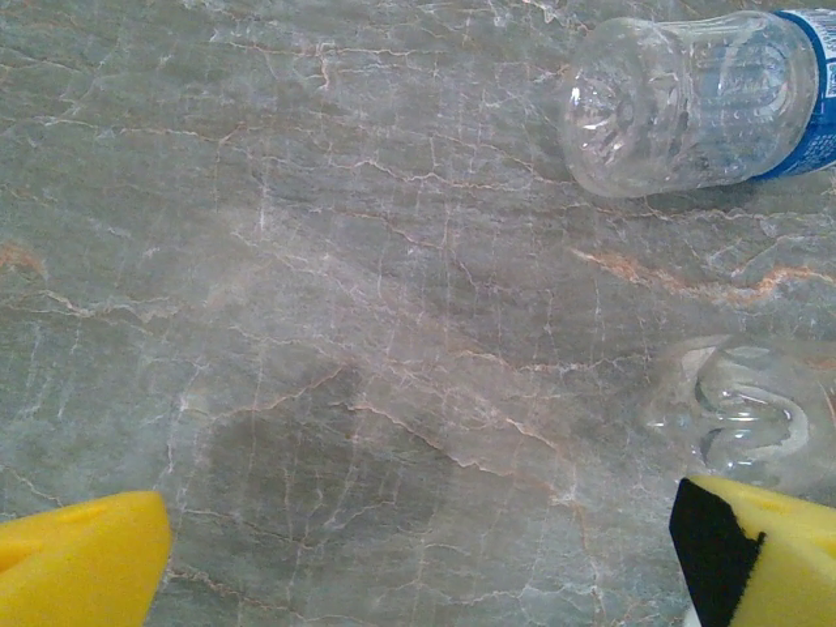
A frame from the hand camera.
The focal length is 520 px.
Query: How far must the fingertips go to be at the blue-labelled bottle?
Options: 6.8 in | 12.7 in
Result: 6.8 in
